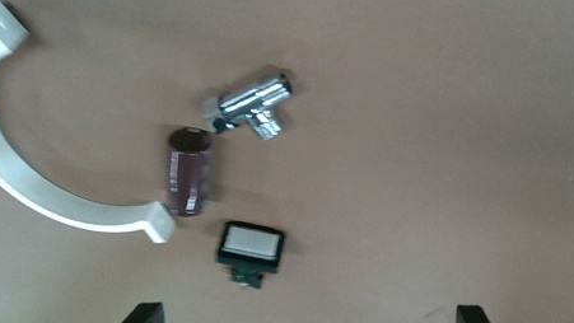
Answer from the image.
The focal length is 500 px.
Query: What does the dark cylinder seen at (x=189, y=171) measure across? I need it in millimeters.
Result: Around 27 mm
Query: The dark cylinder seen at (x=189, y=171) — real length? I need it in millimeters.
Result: Around 67 mm
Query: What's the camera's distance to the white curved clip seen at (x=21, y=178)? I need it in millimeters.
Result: Around 373 mm
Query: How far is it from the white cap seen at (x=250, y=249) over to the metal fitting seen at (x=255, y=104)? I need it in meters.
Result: Around 0.128 m
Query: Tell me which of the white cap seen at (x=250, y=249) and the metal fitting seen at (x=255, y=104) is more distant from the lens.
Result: The white cap
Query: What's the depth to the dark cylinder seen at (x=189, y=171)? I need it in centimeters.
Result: Around 34.2 cm
